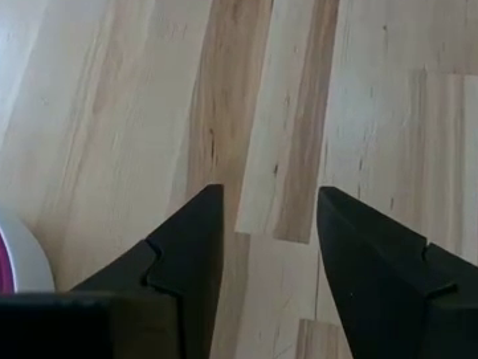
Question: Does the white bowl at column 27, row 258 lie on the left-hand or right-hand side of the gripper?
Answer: left

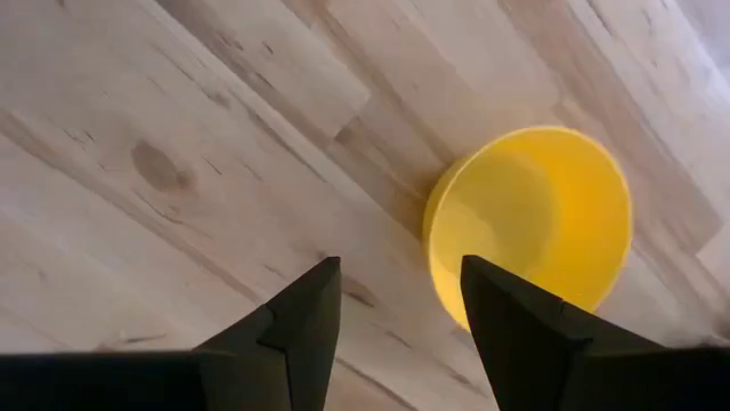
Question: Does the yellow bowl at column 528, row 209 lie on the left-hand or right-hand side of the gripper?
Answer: right

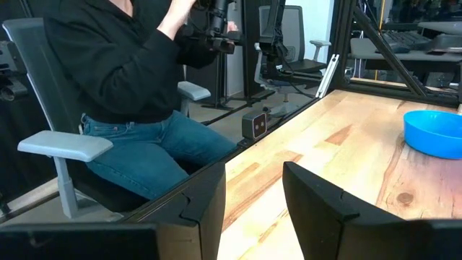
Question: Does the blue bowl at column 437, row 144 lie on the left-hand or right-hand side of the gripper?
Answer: right

